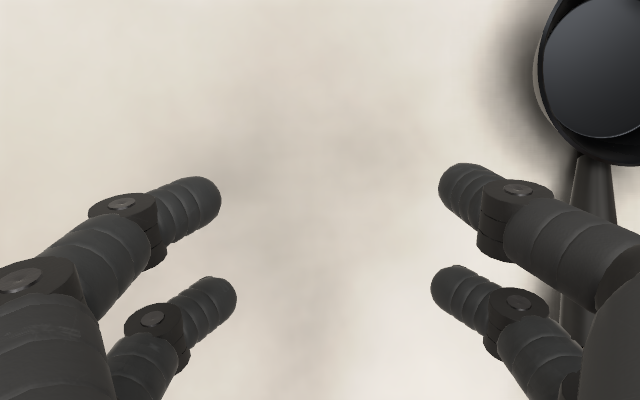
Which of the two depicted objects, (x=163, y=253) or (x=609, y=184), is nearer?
(x=163, y=253)

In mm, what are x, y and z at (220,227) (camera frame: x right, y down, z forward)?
(-49, 14, 204)

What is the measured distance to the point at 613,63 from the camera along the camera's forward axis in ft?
0.711

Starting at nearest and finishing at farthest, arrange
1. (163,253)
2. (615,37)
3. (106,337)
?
(163,253) → (106,337) → (615,37)

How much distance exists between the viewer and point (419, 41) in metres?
0.224

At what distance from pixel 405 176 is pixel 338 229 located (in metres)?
0.045

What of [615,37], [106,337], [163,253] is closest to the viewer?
[163,253]

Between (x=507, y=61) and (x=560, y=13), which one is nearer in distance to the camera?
(x=560, y=13)

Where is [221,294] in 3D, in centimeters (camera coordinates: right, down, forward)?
(-3.2, 3.1, 13.4)

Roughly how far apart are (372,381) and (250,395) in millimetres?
59

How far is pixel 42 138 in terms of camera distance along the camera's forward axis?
20.2 cm

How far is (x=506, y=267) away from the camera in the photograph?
0.214 meters

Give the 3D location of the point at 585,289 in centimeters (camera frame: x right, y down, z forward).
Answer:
(5.1, 1.7, 7.9)

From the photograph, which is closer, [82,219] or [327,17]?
[82,219]

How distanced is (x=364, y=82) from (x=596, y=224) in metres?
0.153

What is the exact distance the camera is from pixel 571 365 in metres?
0.097

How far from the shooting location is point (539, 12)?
23.1 cm

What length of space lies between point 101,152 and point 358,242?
0.135 metres

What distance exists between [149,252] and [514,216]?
8.8 centimetres

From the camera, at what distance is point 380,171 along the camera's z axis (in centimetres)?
21.4

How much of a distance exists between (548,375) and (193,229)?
98 millimetres

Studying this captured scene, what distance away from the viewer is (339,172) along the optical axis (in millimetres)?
212

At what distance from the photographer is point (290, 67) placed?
0.216 metres
